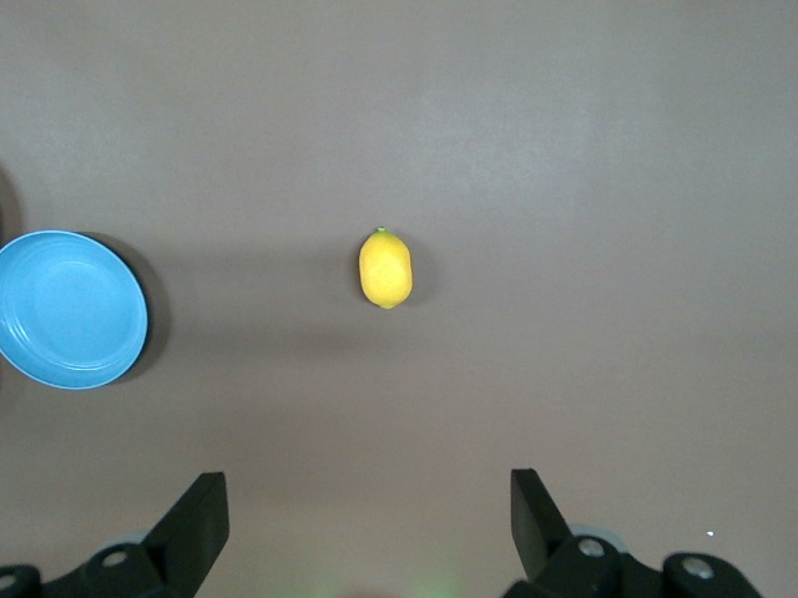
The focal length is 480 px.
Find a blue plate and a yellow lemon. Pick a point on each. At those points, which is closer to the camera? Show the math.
Blue plate: pixel (72, 308), depth: about 59.4 cm
Yellow lemon: pixel (387, 273), depth: about 53.5 cm
Comparison: 53.5 < 59.4
Closer to the camera: yellow lemon
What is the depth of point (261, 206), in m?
0.577
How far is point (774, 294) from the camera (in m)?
0.599
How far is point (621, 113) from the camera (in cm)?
55.4
